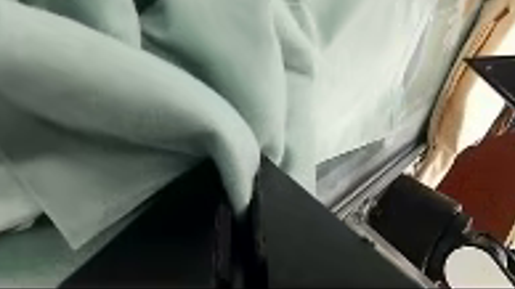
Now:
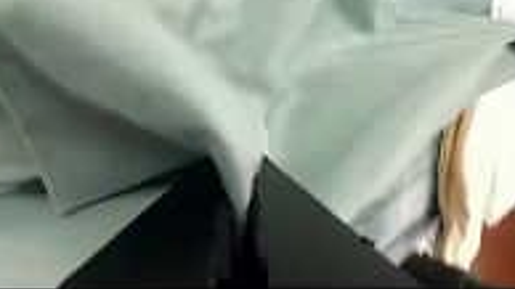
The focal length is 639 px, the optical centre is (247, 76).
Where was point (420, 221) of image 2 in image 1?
[409, 147]
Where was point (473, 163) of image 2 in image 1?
[472, 98]
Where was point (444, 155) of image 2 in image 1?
[448, 85]
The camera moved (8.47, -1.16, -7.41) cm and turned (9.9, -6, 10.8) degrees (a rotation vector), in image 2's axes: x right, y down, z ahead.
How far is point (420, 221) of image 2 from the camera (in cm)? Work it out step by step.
Match in image 1: (409, 147)
Lens distortion: small
Corrected for the turn = (409, 147) rotated by (-9.9, 6, -10.8) degrees = (511, 225)
Shift in x = 511 - 420 = 91 px
Pixels from centre = 511 - 247 = 264 px
Depth = (focal length * move right - pixels from centre * move ahead) / shift = (639 * 8.47 - 264 * (-7.41)) / 91 = (5412.33 - (-1956.24)) / 91 = 7368.57 / 91 = 81.0 cm
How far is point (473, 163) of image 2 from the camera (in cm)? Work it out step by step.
Match in image 1: (472, 98)
Lens distortion: small
Corrected for the turn = (472, 98) rotated by (-9.9, 6, -10.8) degrees = (565, 161)
Shift in x = 565 - 473 = 92 px
Pixels from centre = 565 - 247 = 318 px
Depth = (focal length * move right - pixels from centre * move ahead) / shift = (639 * 8.47 - 318 * (-7.41)) / 92 = (5412.33 - (-2356.38)) / 92 = 7768.71 / 92 = 84.4 cm
